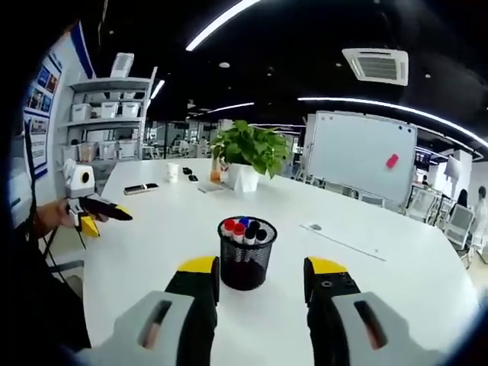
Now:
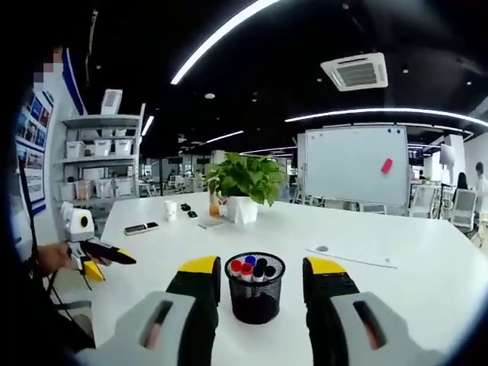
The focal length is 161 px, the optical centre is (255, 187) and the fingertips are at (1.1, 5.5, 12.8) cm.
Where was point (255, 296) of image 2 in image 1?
[244, 261]
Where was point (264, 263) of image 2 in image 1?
[257, 226]
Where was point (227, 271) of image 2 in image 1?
[220, 231]
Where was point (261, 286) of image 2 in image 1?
[251, 249]
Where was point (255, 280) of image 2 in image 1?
[246, 241]
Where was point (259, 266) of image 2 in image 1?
[252, 228]
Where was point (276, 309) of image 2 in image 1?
[263, 275]
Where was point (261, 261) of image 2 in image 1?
[254, 224]
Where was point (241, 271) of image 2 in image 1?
[233, 231]
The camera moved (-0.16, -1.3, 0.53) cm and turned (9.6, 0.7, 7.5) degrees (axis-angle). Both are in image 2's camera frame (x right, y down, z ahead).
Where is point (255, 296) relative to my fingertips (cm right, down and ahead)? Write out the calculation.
Match in image 1: (244, 261)
Lens distortion: too large to triangulate
Depth ≈ 18.2 cm
Right of the camera ≈ 0.0 cm
Down from the camera ≈ 14.9 cm
Offset = (right, down, depth) - fingertips = (0.0, 14.9, 18.2) - (1.1, 5.5, 12.8) = (-1.1, 9.4, 5.4) cm
Between the fingers? no
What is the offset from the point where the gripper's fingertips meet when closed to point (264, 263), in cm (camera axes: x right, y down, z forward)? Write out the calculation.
Match in image 1: (257, 226)
Lens distortion: small
Corrected for the turn = (257, 226) rotated by (-9.6, -0.7, -7.5) degrees = (262, 255)
Parallax in y = 255 - 263 = -8 px, too small to triangulate
Depth ≈ 18.3 cm
Right of the camera ≈ 1.1 cm
Down from the camera ≈ 9.4 cm
Offset = (right, down, depth) - fingertips = (1.1, 9.4, 18.3) - (1.1, 5.5, 12.8) = (0.0, 3.9, 5.5) cm
Between the fingers? no
